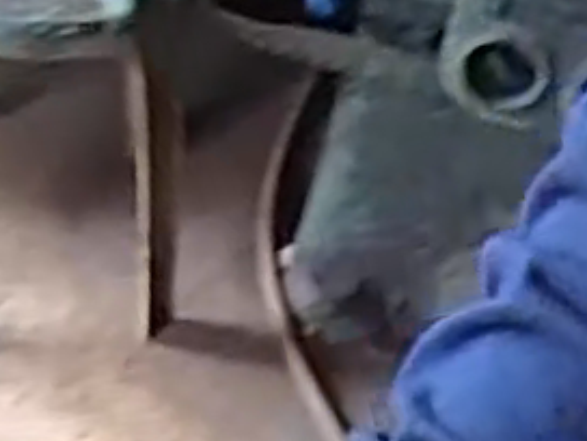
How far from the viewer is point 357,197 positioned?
56.68 inches

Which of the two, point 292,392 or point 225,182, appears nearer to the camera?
point 292,392

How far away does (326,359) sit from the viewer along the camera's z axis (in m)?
1.496

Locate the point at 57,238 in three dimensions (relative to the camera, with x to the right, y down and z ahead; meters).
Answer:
(-0.280, 0.022, 1.599)

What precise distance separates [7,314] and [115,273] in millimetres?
159

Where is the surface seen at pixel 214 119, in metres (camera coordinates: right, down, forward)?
(-0.098, -0.126, 1.705)

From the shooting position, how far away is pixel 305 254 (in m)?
1.510

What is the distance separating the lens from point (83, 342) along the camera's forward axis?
1474 millimetres

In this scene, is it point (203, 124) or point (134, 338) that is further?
point (203, 124)

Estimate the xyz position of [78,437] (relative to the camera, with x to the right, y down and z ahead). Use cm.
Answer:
(-21.8, 22.1, 137.4)

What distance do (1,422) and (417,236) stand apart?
48.0cm

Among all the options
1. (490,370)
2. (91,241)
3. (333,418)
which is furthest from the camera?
(91,241)

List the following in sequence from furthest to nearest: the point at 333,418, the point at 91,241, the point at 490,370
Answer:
1. the point at 91,241
2. the point at 333,418
3. the point at 490,370

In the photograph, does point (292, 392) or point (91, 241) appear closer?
point (292, 392)

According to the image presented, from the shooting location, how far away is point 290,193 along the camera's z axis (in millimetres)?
1552

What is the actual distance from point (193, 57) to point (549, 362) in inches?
39.95

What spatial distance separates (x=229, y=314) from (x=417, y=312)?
0.209 metres

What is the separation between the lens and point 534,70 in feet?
3.938

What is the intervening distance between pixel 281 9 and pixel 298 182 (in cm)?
28.0

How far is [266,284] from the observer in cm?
155.3

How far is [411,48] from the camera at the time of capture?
51.81 inches

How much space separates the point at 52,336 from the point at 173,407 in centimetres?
16.4

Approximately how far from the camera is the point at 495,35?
1164 mm
